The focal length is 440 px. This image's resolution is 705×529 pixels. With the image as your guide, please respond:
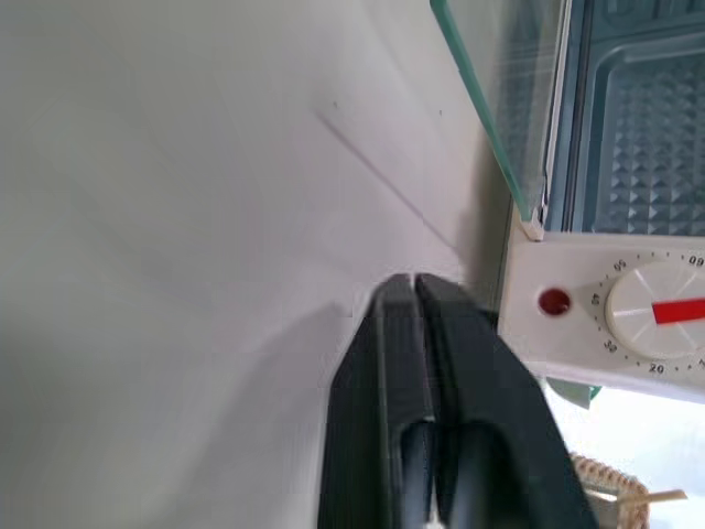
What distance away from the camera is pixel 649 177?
13.21 inches

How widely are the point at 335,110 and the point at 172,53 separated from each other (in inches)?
2.15

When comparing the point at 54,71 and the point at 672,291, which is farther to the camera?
the point at 672,291

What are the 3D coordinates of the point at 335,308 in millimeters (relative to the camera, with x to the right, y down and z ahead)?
(-3, 12, 122)

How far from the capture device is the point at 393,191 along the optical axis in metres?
0.16

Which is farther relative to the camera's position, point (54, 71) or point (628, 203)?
point (628, 203)

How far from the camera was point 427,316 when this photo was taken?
74mm

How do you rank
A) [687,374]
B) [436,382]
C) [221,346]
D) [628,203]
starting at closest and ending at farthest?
[436,382] → [221,346] → [687,374] → [628,203]

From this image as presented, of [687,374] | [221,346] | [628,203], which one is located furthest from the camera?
[628,203]

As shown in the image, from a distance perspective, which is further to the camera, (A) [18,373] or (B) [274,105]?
(B) [274,105]

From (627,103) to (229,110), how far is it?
1.218 feet

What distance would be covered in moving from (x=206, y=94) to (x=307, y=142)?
0.03 metres

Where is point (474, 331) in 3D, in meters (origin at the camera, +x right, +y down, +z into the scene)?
(0.020, 0.011, 0.069)

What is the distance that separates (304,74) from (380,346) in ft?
0.27

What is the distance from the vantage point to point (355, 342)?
7.3cm

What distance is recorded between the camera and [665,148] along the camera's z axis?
335 millimetres

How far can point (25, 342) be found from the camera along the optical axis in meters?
0.07

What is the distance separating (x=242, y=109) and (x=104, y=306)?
0.05 meters

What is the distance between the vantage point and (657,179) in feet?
1.09

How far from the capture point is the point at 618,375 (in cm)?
18.4

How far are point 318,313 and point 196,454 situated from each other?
44 mm

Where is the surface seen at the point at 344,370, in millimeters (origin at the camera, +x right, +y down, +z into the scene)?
(0, 17, 69)

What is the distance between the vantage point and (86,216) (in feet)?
0.23
